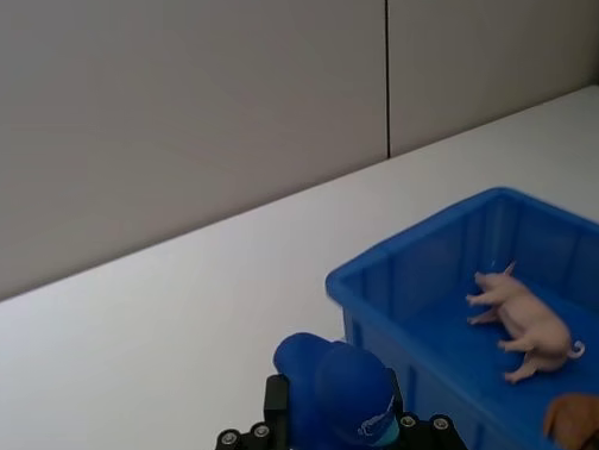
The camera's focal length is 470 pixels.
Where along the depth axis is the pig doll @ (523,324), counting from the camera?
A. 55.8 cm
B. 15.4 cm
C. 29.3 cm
C
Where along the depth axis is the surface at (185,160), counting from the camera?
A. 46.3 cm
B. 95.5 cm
A
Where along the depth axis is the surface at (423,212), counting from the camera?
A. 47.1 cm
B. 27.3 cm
A
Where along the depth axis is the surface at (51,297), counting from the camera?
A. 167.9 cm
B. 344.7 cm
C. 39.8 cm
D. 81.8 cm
C
